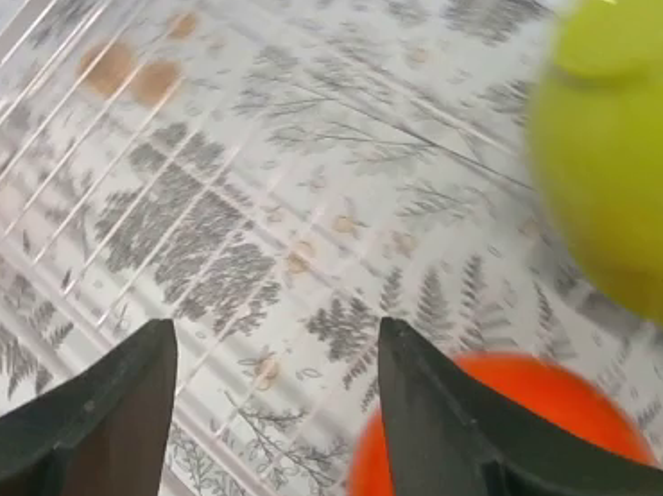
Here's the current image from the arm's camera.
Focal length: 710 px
Prompt: Which of these two is further from the camera: the spot at x=90, y=450, the spot at x=267, y=72?
Response: spot at x=267, y=72

Prompt: How far is the spot at x=386, y=11 from me, looking through this camera? I need it in millimeters.
Response: 379

Prompt: Find the depth of the spot at x=567, y=416. I need it in millimeters.
Response: 219

Prompt: From the camera, how far is the spot at x=651, y=171? I need it in millimeters.
Response: 211

Prompt: I want to know how far the spot at x=443, y=76 is from the camera. I need it in millimeters.
Response: 360

Prompt: How far does the spot at x=246, y=165 lie from the point of view of this shot? I need it in millimeters.
Response: 377

Prompt: How far is the spot at x=651, y=171 located from the spot at x=267, y=72? I need it in millimeters.
Response: 232

Prompt: How distant is the spot at x=443, y=76 from the spot at x=246, y=165? I need it in millimeters.
Response: 112

